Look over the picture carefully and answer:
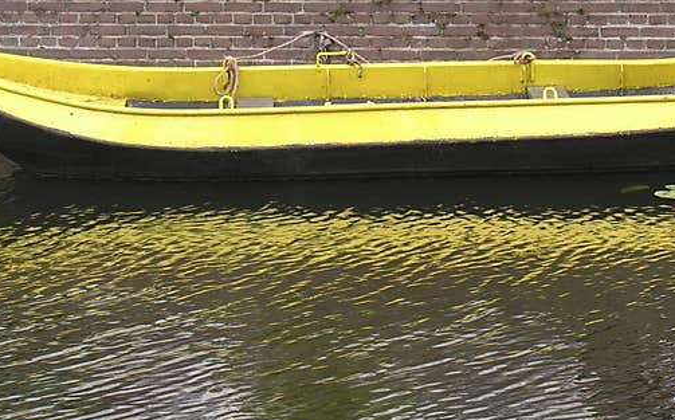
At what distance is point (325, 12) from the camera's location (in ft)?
50.2

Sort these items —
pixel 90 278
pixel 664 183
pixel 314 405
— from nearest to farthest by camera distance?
1. pixel 314 405
2. pixel 90 278
3. pixel 664 183

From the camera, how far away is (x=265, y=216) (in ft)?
41.2

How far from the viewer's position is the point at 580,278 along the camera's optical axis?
10.9 m

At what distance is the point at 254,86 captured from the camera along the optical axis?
14.4 metres

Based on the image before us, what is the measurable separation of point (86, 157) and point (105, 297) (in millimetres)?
2831

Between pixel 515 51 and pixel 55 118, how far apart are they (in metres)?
3.94

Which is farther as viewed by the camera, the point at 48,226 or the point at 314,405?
the point at 48,226

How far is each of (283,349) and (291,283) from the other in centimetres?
117

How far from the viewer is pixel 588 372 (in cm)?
932

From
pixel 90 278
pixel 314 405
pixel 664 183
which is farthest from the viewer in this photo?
pixel 664 183

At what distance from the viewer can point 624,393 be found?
9025mm

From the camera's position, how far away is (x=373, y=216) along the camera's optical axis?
1250 cm

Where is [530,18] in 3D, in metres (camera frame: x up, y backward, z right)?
(1.57, -15.25, 1.58)

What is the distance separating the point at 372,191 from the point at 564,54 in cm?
285

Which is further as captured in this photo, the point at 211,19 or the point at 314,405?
the point at 211,19

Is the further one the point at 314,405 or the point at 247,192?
the point at 247,192

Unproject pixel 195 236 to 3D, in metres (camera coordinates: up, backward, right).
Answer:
(-0.17, -12.08, -0.92)

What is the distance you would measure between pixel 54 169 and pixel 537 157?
348 centimetres

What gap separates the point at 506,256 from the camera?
11441 millimetres

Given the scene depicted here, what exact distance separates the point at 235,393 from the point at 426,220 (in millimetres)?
3508

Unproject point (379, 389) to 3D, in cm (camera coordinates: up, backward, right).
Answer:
(-88, -911, 20)

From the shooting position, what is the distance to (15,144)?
527 inches
